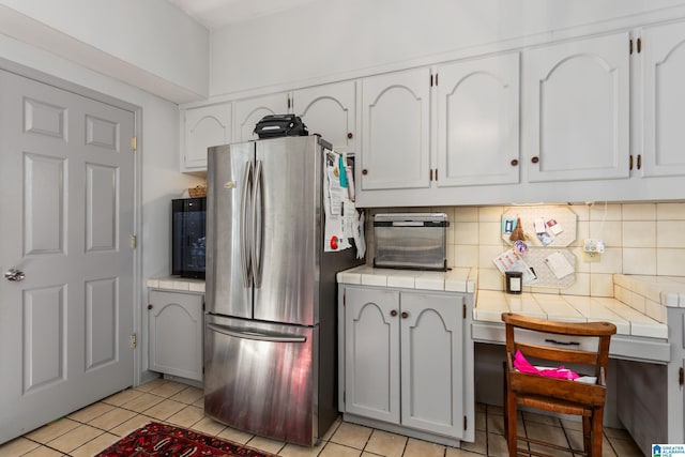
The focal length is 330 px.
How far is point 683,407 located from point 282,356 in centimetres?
185

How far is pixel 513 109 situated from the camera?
1.85 meters

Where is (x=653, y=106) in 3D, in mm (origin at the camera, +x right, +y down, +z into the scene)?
(1521, -597, 1630)

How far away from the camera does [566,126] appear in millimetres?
1765

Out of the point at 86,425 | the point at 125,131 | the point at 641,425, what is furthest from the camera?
the point at 125,131

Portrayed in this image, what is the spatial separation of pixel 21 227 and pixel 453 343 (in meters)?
2.51

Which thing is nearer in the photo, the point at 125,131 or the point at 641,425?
the point at 641,425

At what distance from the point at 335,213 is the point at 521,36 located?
1422mm

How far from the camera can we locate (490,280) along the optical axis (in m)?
2.23

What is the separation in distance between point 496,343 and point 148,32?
113 inches

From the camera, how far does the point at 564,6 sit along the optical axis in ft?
5.81

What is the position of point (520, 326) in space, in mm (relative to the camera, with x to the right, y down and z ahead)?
(788, 436, 1474)

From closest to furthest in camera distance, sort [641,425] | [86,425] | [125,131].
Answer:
[641,425], [86,425], [125,131]

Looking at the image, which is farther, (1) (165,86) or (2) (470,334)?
(1) (165,86)

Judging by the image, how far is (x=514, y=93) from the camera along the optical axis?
185cm

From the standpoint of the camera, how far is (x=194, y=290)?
2432 millimetres

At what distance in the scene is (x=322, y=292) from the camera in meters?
1.87

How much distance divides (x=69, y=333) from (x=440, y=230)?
8.04 feet

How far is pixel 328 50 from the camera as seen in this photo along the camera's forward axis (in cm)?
230

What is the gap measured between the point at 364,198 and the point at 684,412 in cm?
183

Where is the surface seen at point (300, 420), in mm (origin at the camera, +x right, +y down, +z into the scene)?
(-226, 1025, 1782)

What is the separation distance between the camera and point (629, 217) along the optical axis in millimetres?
1972

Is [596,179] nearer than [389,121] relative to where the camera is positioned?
Yes
